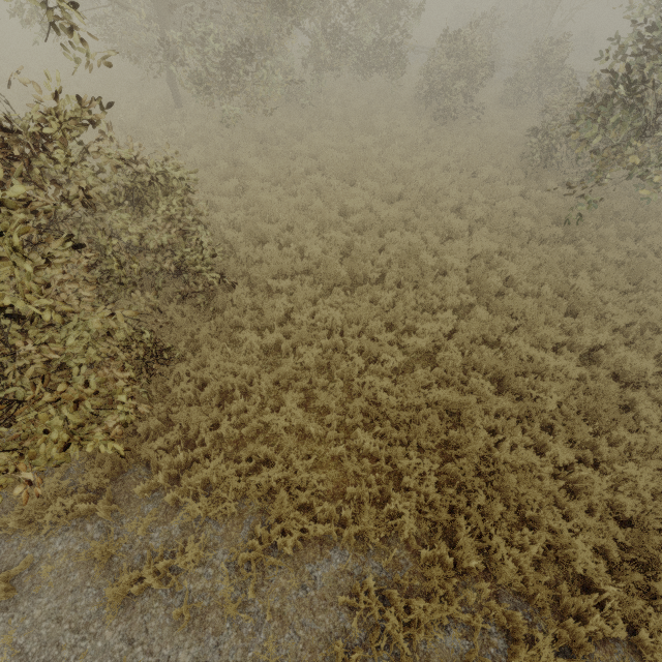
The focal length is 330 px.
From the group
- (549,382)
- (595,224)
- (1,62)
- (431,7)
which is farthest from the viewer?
(431,7)

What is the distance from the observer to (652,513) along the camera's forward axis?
580 centimetres

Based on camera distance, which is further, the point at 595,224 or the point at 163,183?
the point at 595,224

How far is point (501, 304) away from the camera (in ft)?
27.3

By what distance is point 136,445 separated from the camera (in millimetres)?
5727

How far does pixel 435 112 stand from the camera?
51.8 feet

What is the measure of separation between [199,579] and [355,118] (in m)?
17.7

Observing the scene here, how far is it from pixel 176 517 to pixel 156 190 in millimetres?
5999

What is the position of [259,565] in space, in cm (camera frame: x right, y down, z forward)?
(-105, 341, 482)

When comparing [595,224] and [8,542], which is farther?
[595,224]

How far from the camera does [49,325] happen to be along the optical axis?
13.2ft

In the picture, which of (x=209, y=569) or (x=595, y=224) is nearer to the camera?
(x=209, y=569)

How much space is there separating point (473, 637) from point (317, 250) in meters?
8.22

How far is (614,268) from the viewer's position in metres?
9.62

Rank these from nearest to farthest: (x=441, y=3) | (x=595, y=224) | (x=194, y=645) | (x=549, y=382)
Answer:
1. (x=194, y=645)
2. (x=549, y=382)
3. (x=595, y=224)
4. (x=441, y=3)

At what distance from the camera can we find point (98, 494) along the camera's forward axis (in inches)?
205

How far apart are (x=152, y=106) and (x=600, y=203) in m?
19.2

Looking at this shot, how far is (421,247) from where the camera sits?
32.0 ft

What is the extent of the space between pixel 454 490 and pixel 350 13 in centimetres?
1812

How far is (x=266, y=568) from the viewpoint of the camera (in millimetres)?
4812

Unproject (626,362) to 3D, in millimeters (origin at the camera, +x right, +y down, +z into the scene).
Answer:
(6831, 730, 7656)

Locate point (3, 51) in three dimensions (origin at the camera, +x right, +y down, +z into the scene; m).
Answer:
(-17.77, -15.19, 17.97)

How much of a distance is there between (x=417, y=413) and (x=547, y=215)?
9.73 m
